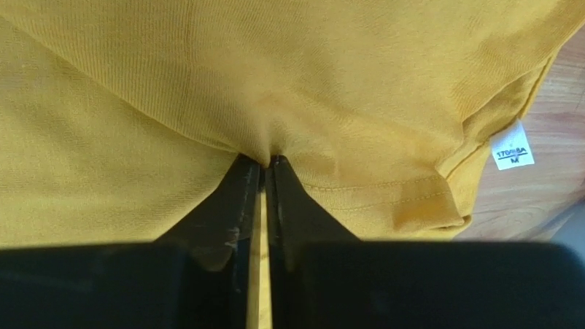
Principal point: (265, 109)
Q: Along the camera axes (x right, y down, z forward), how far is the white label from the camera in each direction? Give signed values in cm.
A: (10.3, 1.9, 19.4)
